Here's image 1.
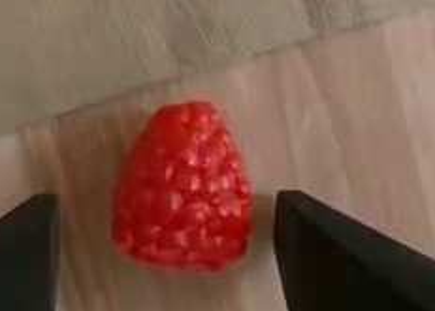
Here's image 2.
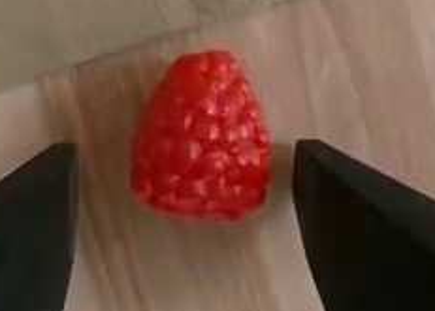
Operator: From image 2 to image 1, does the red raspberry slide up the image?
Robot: No
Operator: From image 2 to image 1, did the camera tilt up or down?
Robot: Up
